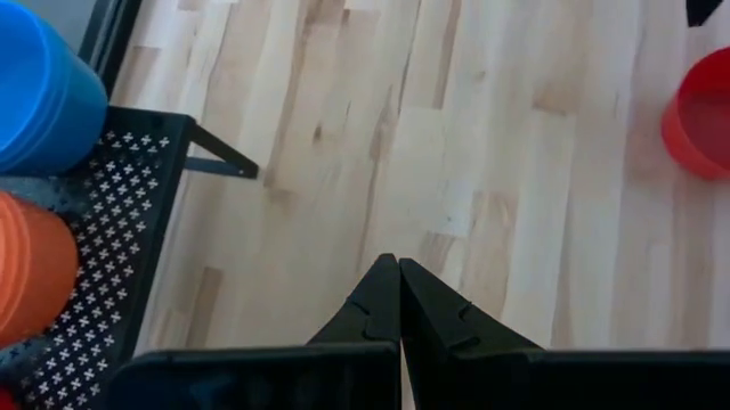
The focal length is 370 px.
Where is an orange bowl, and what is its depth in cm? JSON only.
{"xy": [27, 273], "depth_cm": 22.0}
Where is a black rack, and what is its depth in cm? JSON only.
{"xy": [108, 246], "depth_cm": 26.5}
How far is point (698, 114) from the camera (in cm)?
33.9
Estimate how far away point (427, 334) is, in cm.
7.2
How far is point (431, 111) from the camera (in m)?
0.387
